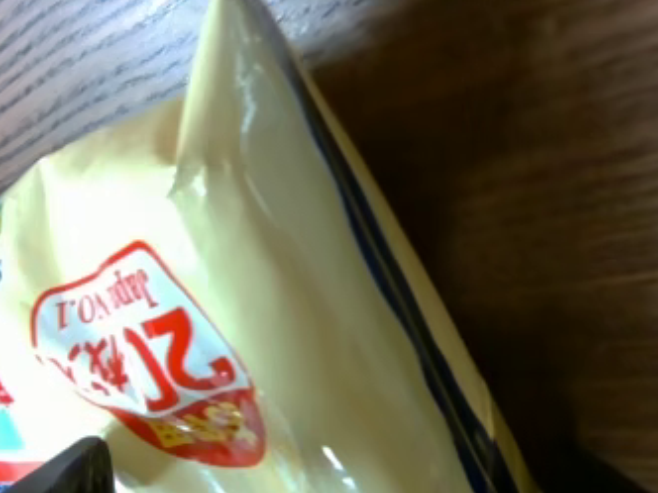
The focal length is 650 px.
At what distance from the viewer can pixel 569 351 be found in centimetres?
8.7

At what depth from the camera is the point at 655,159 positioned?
71 millimetres

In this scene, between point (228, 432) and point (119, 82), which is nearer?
point (228, 432)

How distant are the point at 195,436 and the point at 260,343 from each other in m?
0.025

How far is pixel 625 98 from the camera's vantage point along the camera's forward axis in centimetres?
6.9

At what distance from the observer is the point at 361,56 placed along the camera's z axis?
81 mm

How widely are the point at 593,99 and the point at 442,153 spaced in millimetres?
19

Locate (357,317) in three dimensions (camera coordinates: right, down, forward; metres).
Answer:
(0.003, 0.007, 0.068)

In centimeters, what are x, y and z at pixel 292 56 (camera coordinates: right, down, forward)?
(-0.4, -2.3, 7.8)

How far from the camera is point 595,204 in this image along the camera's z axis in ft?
0.251

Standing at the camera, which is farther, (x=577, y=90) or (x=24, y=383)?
(x=24, y=383)

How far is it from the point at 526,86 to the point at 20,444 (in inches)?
4.14

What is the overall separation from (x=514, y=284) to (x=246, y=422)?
3.9cm

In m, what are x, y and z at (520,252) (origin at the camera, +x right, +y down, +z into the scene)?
(0.025, 0.001, 0.084)

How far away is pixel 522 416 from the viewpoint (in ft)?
0.316

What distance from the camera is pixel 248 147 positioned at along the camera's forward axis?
0.222 ft

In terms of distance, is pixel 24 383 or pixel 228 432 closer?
pixel 228 432

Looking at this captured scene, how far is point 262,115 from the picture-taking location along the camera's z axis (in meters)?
0.068

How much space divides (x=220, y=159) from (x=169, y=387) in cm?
3.3

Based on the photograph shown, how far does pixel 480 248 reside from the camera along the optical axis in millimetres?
86
